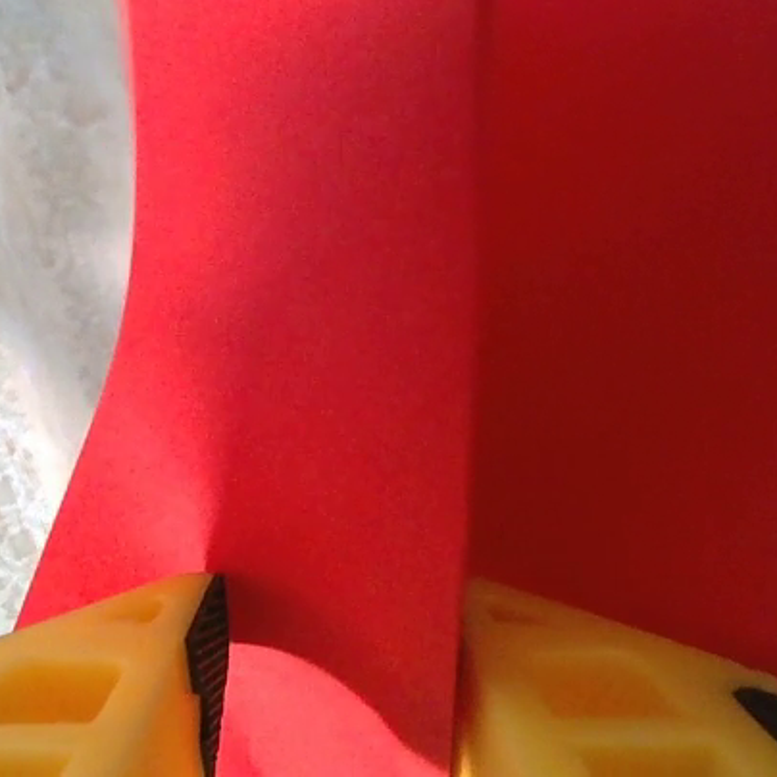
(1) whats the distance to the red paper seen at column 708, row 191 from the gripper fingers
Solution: 0.064 m
